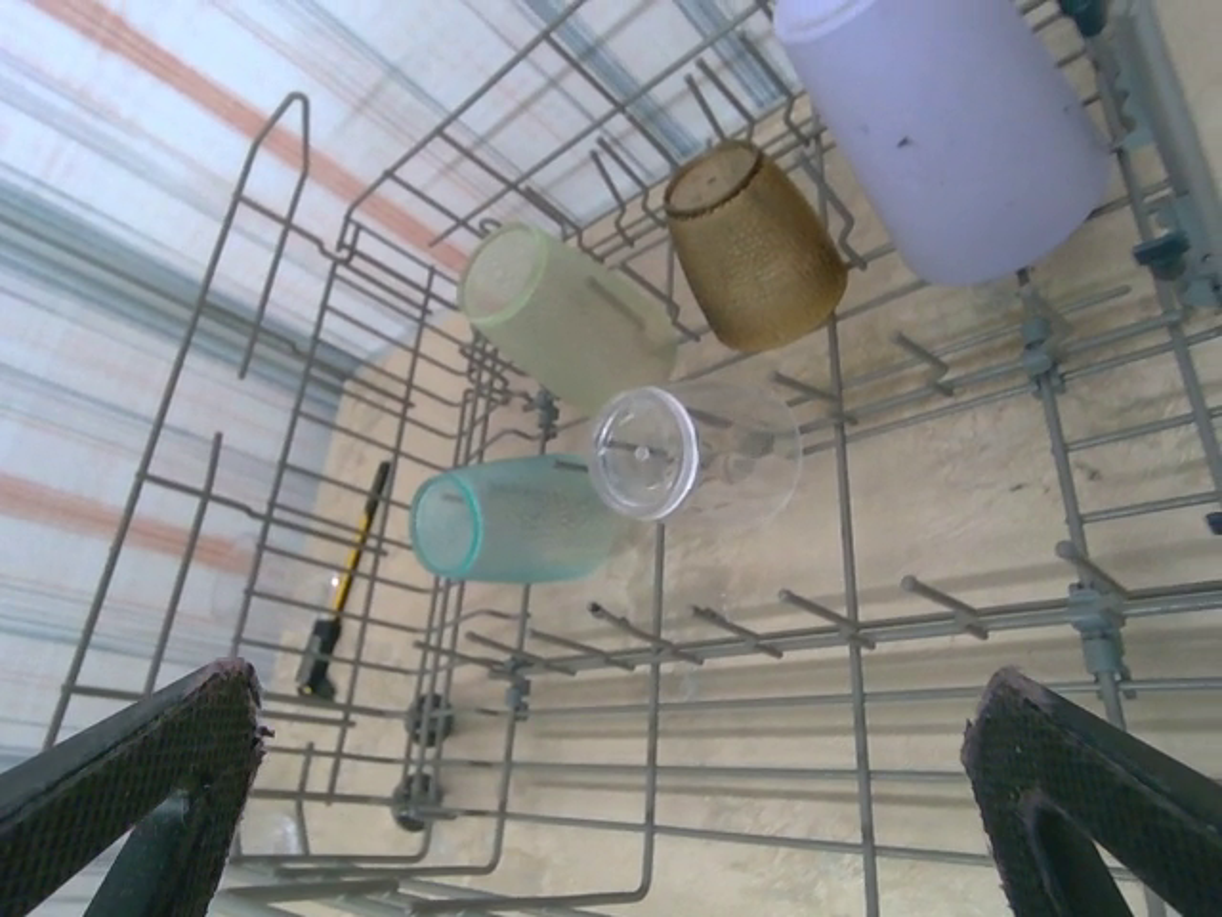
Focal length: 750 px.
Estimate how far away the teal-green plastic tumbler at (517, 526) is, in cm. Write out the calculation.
Actual size ≈ 6.8 cm
Opposite edges: (510, 459), (524, 582)
Size in pixels = √((524 − 510)² + (582 − 459)²) = 124 px
Distance from the camera = focal length × actual size / size in pixels = 750 × 6.8 / 124 = 41.1 cm
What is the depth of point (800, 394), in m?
0.42
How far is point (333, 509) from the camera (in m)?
0.81
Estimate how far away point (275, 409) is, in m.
0.90
